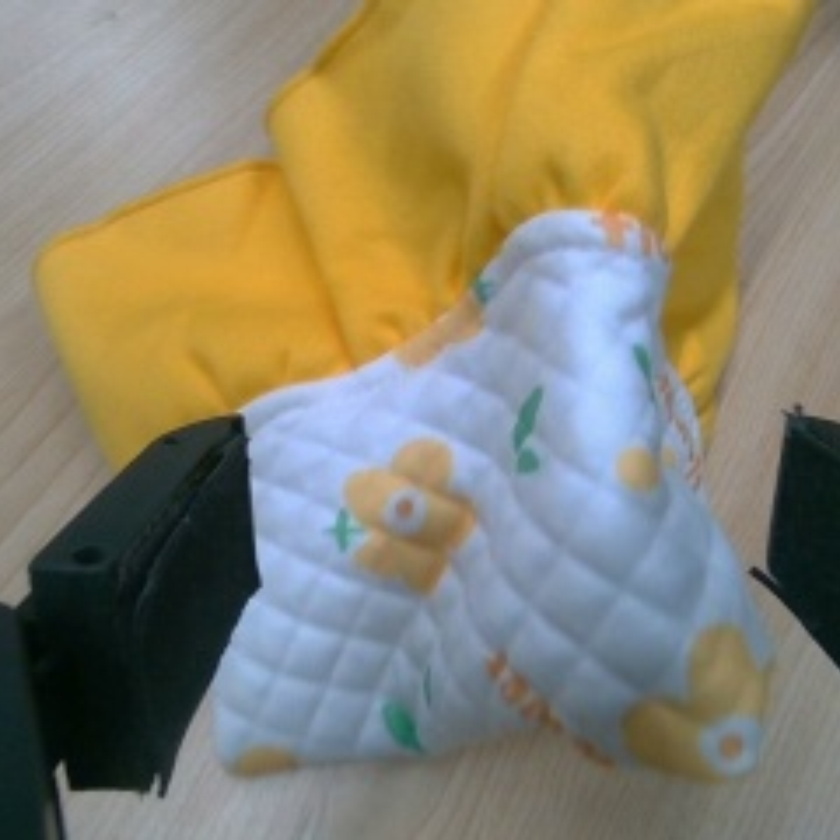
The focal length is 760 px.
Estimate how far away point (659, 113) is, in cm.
13.1
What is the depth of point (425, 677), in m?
0.146
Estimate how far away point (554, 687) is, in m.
0.116
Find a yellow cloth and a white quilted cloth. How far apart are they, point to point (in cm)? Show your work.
Yellow cloth: at (481, 113), depth: about 13.8 cm
White quilted cloth: at (502, 593), depth: about 12.5 cm
Difference in the image plane: about 8.4 cm
Depth difference = 13.8 - 12.5 = 1.3 cm
Distance = sqrt(difference in the image plane^2 + depth difference^2) = sqrt(8.4^2 + 1.3^2) = 8.5 cm
